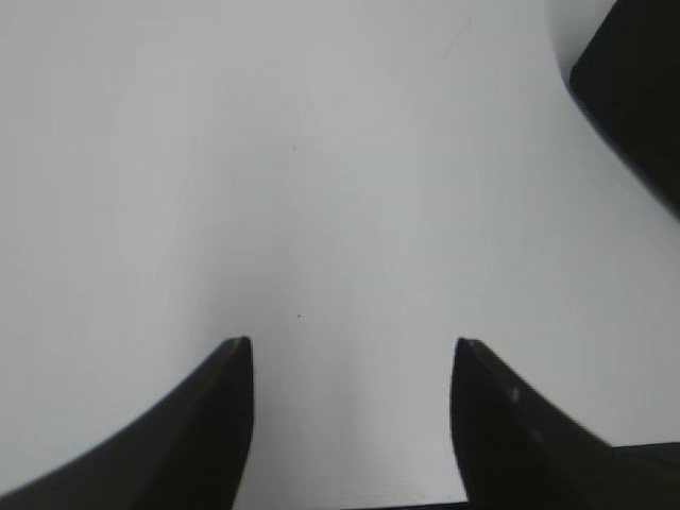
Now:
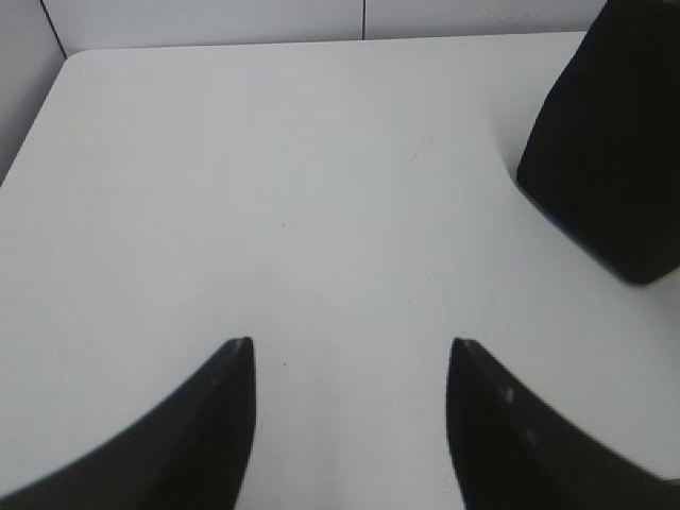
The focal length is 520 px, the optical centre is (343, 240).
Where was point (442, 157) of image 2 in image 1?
[482, 56]
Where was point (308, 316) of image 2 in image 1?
[321, 284]
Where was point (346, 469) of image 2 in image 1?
[364, 463]
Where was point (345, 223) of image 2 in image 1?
[362, 160]
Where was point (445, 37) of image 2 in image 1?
out of view
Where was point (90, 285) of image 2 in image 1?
[81, 250]
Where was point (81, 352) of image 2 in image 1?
[82, 333]
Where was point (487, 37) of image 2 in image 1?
out of view
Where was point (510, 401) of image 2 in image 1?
on the gripper
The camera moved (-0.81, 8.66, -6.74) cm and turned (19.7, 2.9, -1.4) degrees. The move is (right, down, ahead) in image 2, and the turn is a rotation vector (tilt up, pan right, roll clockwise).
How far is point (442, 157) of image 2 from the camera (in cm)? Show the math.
Same point in image 1: (482, 56)
Lens distortion: small
Without the rotation = (482, 56) rotated by (-19.7, -2.9, 1.4) degrees = (449, 246)
Shift in y = 246 - 157 = 89 px
Pixels from centre = 246 - 240 = 6 px
Depth = (focal length * move down - pixels from centre * move ahead) / shift = (520 * 8.66 - 6 * (-6.74)) / 89 = (4503.2 - (-40.44)) / 89 = 4543.64 / 89 = 51.1 cm
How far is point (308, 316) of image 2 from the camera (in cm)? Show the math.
Same point in image 1: (321, 284)
Lens distortion: small
Without the rotation = (321, 284) rotated by (-19.7, -2.9, 1.4) degrees = (287, 477)
Shift in y = 477 - 316 = 161 px
Pixels from centre = 477 - 240 = 237 px
Depth = (focal length * move down - pixels from centre * move ahead) / shift = (520 * 8.66 - 237 * (-6.74)) / 161 = (4503.2 - (-1597.38)) / 161 = 6100.58 / 161 = 37.9 cm
